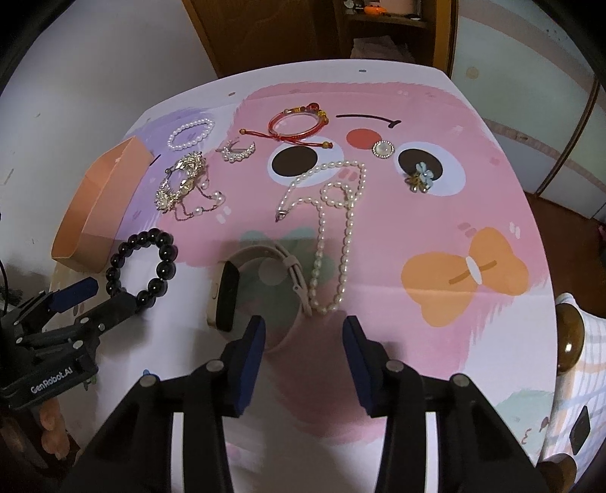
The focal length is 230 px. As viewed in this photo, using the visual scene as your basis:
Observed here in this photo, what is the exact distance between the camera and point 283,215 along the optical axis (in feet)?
0.557

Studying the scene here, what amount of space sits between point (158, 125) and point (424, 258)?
461 millimetres

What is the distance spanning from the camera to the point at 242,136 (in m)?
0.226

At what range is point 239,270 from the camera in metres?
0.159

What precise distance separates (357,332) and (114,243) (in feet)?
0.888

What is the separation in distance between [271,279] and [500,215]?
0.194 metres

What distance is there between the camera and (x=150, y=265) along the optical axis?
0.177 metres

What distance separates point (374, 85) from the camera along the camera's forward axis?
0.239 metres

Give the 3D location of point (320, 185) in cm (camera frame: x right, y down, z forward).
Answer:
(1.3, -6.0, 17.7)

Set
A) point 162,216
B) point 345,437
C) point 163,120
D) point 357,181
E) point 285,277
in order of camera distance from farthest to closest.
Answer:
point 163,120
point 162,216
point 357,181
point 285,277
point 345,437

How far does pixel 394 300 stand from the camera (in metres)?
0.133

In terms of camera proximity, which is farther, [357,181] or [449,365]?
[357,181]

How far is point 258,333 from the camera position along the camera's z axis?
10.1 centimetres

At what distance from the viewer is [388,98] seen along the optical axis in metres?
0.221

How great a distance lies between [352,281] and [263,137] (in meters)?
0.176

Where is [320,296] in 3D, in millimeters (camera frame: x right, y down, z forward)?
(11, 22, 142)

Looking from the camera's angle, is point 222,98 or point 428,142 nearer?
point 428,142

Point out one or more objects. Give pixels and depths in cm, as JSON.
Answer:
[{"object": "watch", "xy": [227, 299], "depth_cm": 13.7}]
